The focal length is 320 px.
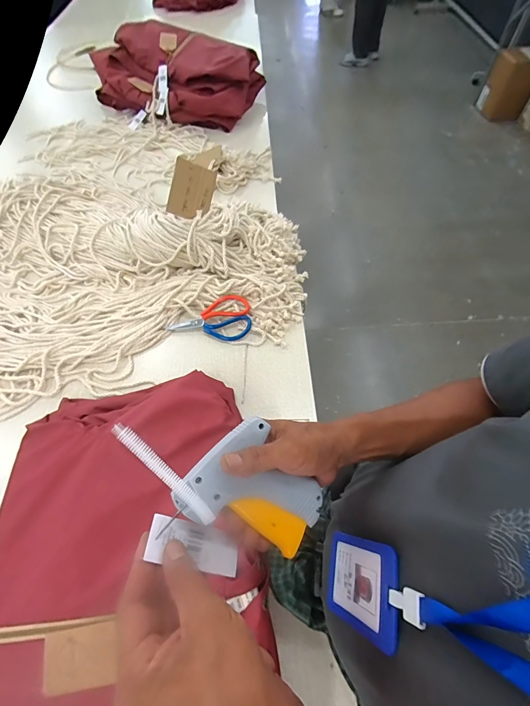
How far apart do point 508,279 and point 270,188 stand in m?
1.458

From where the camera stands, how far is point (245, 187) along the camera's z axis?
983mm

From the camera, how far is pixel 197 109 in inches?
42.47

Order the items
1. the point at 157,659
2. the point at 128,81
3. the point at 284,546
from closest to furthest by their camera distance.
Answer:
1. the point at 157,659
2. the point at 284,546
3. the point at 128,81

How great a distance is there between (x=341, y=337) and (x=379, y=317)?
0.245m

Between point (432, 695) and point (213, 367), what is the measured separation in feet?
1.762

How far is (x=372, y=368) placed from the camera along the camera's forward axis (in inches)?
58.43

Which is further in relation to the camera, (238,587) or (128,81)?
(128,81)

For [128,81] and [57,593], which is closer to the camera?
[57,593]

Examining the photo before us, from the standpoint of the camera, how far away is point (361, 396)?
139.3cm

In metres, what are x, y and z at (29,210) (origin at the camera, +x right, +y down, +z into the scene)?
(-0.620, -0.376, 0.833)

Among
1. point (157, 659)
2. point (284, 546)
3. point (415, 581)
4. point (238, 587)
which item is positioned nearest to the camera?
point (157, 659)

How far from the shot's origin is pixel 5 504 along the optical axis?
0.443 metres

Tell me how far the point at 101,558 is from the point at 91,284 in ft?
1.965

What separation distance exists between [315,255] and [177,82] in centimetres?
130.3

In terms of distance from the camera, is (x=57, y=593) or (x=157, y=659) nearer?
(x=157, y=659)

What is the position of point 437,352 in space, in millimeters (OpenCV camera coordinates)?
(835, -3, 1528)

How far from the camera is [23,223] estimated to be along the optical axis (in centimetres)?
83.1

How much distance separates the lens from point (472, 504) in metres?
0.193

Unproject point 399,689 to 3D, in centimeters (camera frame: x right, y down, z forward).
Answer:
(9.1, 22.9, 21.4)

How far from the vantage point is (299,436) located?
0.275 meters

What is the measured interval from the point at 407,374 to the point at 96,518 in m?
1.367

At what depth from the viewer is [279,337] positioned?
2.236 feet
